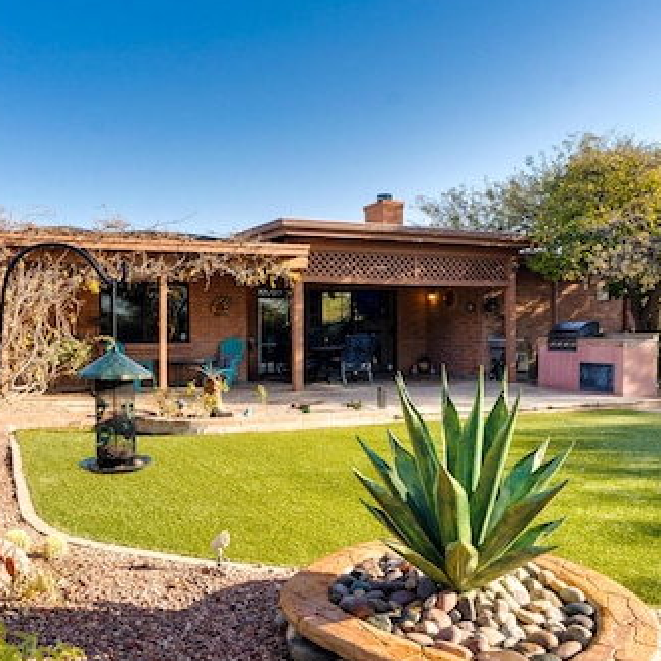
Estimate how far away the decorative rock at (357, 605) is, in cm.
278.2
